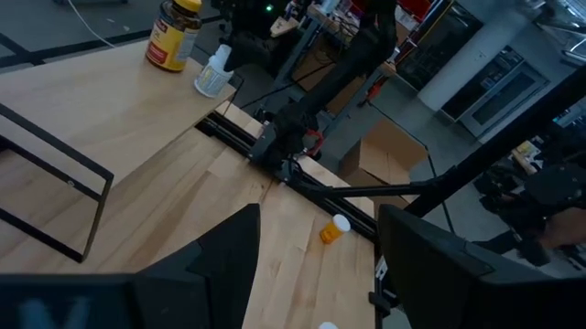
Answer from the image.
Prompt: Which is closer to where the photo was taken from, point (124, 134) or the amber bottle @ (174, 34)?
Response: Point (124, 134).

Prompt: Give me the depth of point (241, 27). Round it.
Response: Approx. 0.48 m.

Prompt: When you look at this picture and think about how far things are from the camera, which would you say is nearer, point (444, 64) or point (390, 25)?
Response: Point (390, 25).

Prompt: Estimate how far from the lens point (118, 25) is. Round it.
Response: Approx. 2.47 m.

